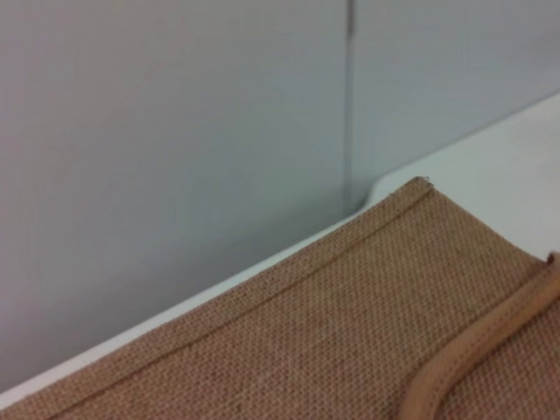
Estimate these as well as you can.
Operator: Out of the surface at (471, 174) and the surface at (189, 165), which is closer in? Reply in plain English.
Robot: The surface at (189, 165) is in front.
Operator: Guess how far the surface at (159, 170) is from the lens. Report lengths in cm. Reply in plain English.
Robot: Depth: 29.9 cm.
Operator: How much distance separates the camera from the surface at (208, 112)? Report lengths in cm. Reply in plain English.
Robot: I'd say 30.6 cm.
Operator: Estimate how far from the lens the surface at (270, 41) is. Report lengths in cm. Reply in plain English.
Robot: Somewhere near 31.6 cm.
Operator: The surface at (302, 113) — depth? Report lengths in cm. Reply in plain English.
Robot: It's roughly 35.4 cm from the lens.
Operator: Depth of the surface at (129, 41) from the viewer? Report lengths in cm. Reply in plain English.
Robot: 26.0 cm, roughly.
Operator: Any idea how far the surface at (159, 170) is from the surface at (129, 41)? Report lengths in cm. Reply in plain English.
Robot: My estimate is 7.1 cm.
